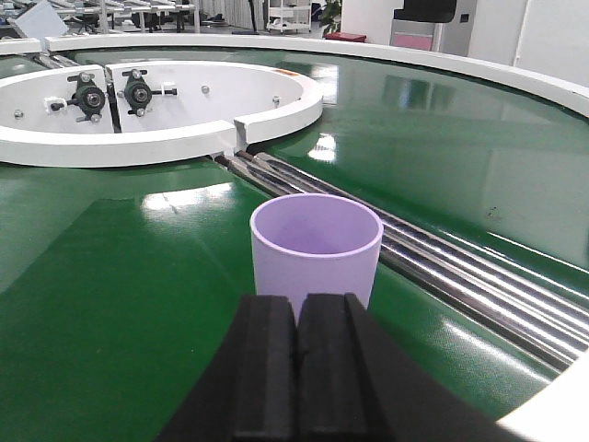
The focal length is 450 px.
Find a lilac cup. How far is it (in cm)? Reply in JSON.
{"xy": [316, 248], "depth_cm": 31.0}
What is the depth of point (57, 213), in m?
0.480
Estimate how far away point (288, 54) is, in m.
1.458
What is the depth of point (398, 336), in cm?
32.8
